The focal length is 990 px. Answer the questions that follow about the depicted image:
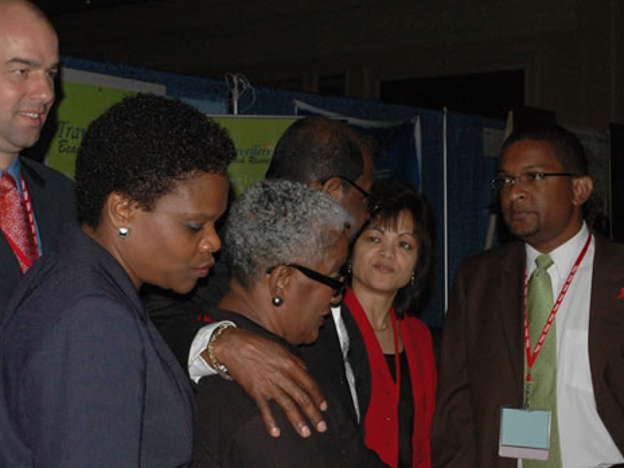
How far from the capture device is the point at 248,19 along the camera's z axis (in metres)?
12.7

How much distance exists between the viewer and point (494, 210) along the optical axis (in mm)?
4594

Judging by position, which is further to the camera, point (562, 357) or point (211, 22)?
point (211, 22)

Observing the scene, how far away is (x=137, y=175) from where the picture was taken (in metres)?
1.54

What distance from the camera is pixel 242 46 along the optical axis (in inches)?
504

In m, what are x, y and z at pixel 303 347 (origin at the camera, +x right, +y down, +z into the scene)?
(-0.02, 0.27, 2.33)

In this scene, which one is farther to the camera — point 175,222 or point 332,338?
point 332,338

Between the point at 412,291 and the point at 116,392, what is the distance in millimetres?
2039

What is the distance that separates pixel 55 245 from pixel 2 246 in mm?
562

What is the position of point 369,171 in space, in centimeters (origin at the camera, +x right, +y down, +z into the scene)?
(15, -17, 269)

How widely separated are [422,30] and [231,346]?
33.5 ft

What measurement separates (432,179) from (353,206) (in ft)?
8.47

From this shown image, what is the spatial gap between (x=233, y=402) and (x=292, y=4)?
11.2 metres

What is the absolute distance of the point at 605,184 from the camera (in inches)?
254

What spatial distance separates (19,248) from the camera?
212 centimetres

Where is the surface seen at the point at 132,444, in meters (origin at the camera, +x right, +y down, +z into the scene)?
(-0.24, 0.28, 1.32)

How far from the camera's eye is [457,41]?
11.3 metres

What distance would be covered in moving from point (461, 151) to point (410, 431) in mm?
2585

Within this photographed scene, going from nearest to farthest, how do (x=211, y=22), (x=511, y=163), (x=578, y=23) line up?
(x=511, y=163), (x=578, y=23), (x=211, y=22)

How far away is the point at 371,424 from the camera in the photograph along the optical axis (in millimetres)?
2955

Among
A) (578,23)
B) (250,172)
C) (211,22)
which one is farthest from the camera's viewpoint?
(211,22)

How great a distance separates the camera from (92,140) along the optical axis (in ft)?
5.29

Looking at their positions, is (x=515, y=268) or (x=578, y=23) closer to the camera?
(x=515, y=268)
